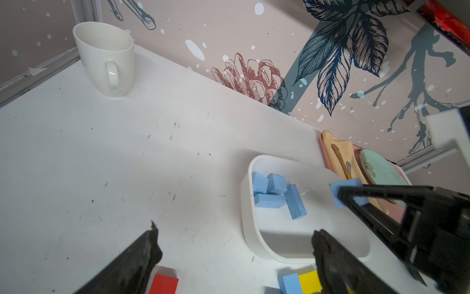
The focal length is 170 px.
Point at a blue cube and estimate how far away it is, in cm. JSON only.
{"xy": [260, 181], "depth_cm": 32.0}
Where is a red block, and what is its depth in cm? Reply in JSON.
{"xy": [164, 284], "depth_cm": 19.8}
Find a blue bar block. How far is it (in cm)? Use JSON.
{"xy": [297, 210], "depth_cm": 32.5}
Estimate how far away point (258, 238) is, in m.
0.23
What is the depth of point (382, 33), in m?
0.42
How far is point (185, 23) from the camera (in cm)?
44.1
